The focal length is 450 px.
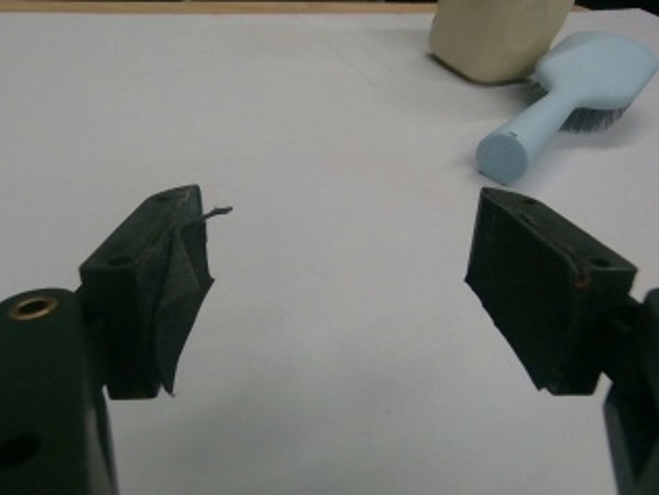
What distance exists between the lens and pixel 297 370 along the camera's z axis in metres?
0.159

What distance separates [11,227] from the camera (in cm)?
18.6

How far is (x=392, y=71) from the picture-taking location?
36.7 centimetres

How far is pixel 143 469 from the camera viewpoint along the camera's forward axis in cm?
12.8

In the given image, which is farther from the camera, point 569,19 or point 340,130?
point 569,19

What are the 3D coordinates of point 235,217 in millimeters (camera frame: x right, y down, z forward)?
(-45, -14, 212)

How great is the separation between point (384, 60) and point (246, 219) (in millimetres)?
237

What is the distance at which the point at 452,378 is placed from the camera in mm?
166

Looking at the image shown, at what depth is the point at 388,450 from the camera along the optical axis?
0.470 feet

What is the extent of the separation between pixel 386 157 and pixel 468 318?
119 mm

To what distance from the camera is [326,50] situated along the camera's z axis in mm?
379

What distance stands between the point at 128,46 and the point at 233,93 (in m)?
0.103

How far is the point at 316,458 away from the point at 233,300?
0.068 metres

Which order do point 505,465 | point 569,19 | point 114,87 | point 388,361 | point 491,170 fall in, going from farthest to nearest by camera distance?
point 569,19, point 114,87, point 491,170, point 388,361, point 505,465

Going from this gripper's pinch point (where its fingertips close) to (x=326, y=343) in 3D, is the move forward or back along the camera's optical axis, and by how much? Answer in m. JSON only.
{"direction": "forward", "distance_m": 0.061}

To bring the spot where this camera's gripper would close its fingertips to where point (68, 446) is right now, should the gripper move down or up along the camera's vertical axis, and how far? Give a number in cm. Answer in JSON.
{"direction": "down", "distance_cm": 2.7}

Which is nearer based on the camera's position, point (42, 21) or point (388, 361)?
point (388, 361)

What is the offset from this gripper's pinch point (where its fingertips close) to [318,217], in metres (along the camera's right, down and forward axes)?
(-0.007, -0.010, 0.113)

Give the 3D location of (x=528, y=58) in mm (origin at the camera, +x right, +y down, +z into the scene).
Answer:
(160, -152, 363)

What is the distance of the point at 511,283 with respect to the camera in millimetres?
96

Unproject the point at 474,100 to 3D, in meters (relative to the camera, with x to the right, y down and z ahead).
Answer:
(0.112, -0.114, 0.348)

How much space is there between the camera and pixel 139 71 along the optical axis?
0.999 ft

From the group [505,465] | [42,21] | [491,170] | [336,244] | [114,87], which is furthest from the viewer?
[42,21]

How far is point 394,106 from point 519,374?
21.2 centimetres

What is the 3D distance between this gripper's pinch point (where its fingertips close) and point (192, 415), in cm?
8.1

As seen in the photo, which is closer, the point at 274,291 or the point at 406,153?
the point at 274,291

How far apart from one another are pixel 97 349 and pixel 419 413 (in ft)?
0.373
